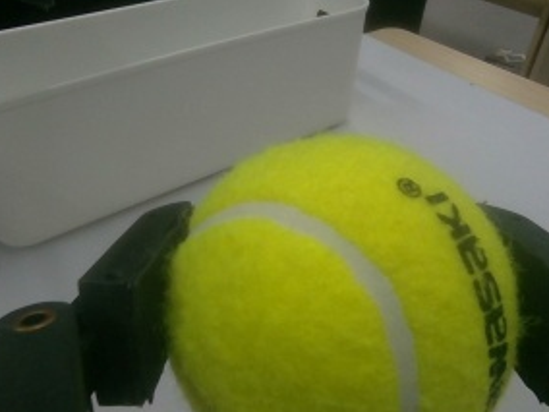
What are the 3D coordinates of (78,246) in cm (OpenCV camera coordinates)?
(-11.8, 2.4, 25.8)

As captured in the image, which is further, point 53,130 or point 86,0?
point 86,0

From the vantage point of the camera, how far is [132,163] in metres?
0.255

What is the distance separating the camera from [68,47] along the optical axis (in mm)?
280

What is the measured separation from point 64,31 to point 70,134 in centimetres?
9.6

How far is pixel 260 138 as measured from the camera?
299 mm

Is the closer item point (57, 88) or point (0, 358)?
point (0, 358)

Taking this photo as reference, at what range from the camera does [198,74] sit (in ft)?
0.799

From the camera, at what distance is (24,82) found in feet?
0.907

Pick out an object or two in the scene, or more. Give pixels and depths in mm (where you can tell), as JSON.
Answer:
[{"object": "bin", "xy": [134, 91], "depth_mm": 229}, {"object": "ball", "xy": [337, 287]}]

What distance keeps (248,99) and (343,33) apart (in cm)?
8.1

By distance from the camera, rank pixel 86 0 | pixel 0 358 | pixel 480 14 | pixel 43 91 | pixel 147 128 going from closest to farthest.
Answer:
pixel 0 358 → pixel 43 91 → pixel 147 128 → pixel 86 0 → pixel 480 14

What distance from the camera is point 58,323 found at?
0.064m

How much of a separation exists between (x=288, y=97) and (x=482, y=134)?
16.5 centimetres

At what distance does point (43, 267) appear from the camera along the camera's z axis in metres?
0.247

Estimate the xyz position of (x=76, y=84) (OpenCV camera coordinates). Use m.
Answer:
(-0.098, -0.060, 0.210)

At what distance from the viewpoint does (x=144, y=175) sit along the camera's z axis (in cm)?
26.4

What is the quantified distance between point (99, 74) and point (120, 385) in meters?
0.183
